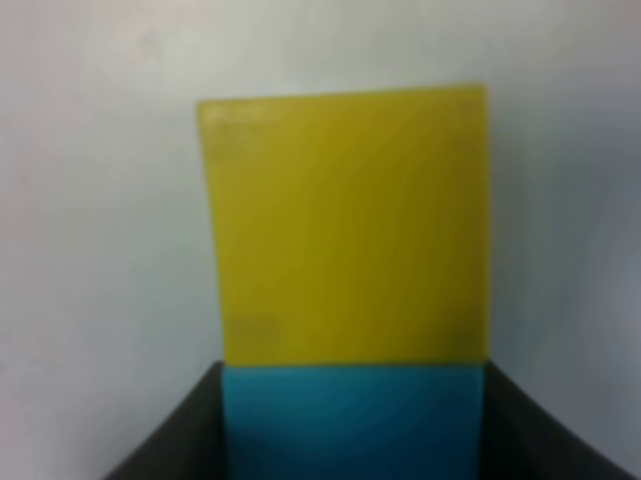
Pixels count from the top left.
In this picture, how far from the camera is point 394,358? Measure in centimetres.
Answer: Its depth is about 10.3 cm.
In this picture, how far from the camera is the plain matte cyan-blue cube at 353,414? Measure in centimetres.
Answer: Its depth is about 10.5 cm.
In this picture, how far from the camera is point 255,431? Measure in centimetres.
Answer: Its depth is about 10.6 cm.
